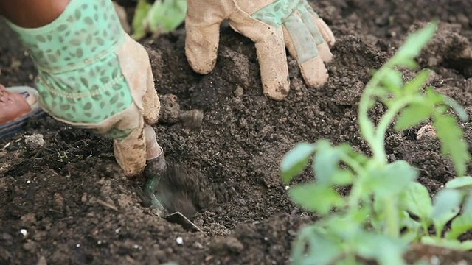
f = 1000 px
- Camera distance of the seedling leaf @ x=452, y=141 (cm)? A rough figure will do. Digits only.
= 68
